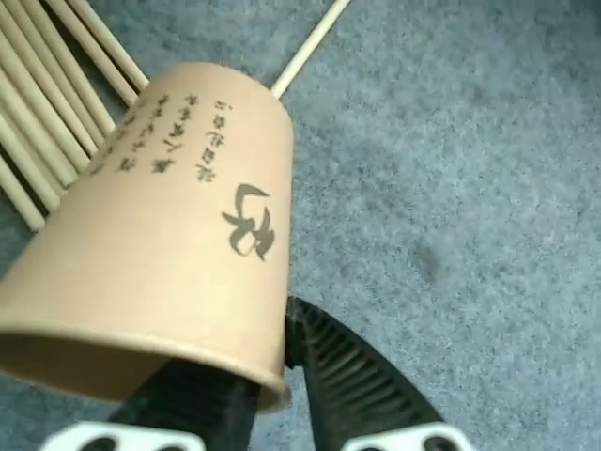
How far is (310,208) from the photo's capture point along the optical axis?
0.202 metres

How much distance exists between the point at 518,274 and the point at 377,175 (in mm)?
108

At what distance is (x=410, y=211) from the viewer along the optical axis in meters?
0.222

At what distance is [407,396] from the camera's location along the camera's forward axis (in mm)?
87

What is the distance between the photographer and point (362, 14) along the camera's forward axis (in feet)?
0.710

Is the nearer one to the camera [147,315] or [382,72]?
[147,315]

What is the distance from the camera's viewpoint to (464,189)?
0.236m

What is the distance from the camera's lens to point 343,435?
0.258 ft

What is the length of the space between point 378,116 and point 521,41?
116mm

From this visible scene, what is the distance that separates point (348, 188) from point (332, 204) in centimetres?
1.2

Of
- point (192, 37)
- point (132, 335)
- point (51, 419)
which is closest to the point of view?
point (132, 335)

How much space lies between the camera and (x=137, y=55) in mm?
176

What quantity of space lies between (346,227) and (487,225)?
0.089 m

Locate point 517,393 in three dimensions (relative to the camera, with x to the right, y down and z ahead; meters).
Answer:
(0.118, 0.096, 0.243)

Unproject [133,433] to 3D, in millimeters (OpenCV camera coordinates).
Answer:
(-31, 36, 74)

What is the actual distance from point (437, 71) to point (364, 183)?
78 mm

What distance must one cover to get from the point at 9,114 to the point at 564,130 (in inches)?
11.52

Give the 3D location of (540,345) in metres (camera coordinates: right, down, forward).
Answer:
(0.135, 0.070, 0.251)

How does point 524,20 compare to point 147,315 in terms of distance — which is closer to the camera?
point 147,315

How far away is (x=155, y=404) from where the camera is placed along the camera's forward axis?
0.274 ft

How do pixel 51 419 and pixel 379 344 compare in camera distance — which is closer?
pixel 51 419

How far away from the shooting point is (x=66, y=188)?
0.158 meters

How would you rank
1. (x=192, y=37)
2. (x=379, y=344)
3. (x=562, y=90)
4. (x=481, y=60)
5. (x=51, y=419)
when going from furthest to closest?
(x=562, y=90), (x=481, y=60), (x=379, y=344), (x=192, y=37), (x=51, y=419)
